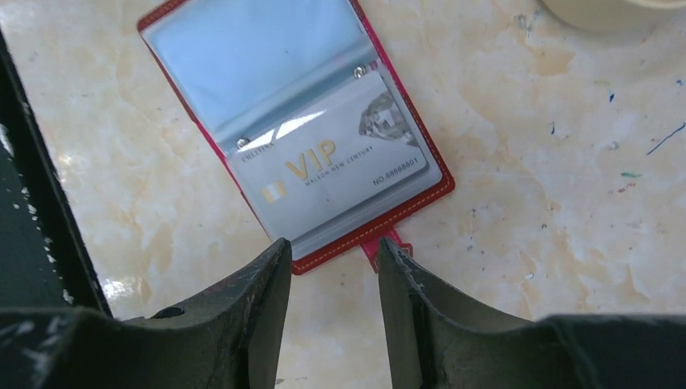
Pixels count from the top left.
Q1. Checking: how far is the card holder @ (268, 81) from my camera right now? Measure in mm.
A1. 175 millimeters

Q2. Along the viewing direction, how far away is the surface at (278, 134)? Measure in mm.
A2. 176 millimeters

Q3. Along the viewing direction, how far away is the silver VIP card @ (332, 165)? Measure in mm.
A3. 176 millimeters

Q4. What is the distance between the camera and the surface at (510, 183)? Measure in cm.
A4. 19.2 centimeters

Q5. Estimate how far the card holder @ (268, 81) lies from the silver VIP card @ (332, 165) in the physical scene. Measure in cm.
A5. 5.3 centimeters

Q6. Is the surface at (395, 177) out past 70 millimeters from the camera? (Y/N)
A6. Y

